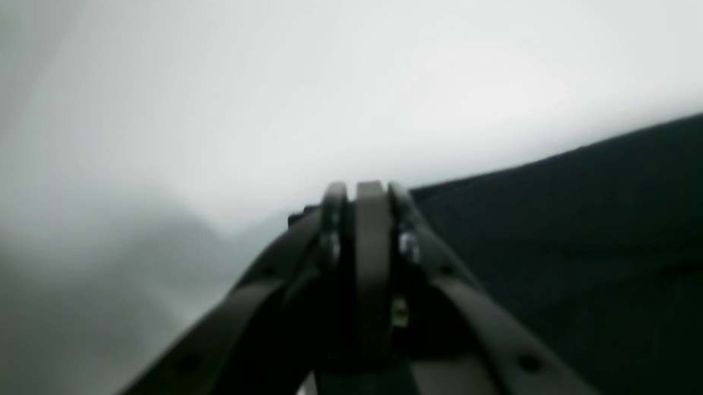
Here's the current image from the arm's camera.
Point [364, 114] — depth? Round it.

Roughly 24 cm.

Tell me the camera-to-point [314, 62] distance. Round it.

Its depth is about 25 cm.

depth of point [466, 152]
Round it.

The depth is 22 cm.

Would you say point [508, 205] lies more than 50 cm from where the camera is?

nope

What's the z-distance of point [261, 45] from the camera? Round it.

Point [261, 45] sits about 26 cm away.

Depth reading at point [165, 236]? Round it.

I'd say 25 cm.

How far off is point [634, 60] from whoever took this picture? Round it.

21 cm.

